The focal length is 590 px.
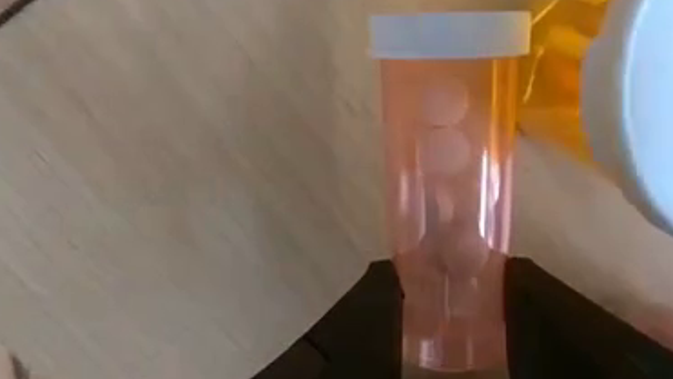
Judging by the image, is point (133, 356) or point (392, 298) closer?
point (392, 298)

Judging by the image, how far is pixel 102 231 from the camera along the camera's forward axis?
0.14 m

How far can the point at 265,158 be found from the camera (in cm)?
13.4

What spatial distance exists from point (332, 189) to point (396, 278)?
0.140 feet

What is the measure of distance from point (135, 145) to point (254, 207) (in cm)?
2.9

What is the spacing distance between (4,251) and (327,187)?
7.2cm

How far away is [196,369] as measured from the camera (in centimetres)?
14.6

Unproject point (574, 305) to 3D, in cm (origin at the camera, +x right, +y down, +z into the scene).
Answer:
(3.4, 1.7, 8.1)

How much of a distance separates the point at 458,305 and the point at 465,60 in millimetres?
44

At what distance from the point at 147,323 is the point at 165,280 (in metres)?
0.01

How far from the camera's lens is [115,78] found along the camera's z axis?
0.13 meters

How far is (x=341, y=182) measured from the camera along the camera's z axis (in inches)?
5.31

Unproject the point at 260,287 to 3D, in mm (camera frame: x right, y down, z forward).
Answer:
(-17, 23, 141)

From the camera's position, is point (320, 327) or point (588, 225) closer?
point (320, 327)

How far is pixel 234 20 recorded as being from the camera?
12.6 centimetres

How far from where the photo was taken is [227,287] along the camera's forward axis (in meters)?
0.14

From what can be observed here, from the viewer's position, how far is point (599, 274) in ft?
0.46

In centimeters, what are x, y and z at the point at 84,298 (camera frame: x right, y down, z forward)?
(-5.7, 2.5, 14.0)

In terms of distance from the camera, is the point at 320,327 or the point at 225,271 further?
the point at 225,271

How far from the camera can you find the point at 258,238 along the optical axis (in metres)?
0.14

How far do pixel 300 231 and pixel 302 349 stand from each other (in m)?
0.07
